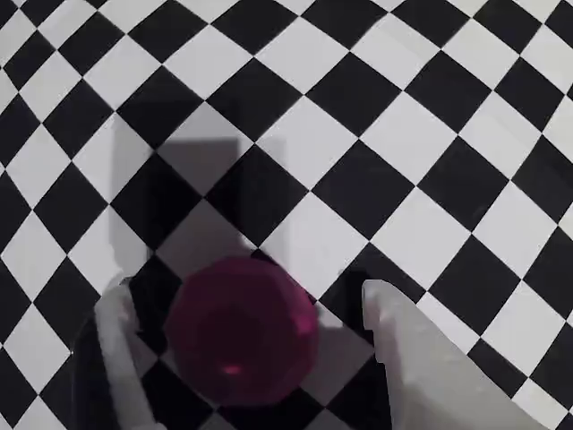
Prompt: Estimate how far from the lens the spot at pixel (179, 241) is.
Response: 4.9 inches

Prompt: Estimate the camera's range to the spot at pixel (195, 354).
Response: 3.6 inches

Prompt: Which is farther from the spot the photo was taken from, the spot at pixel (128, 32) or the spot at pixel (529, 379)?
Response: the spot at pixel (128, 32)

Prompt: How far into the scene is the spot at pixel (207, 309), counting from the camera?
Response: 3.7 inches

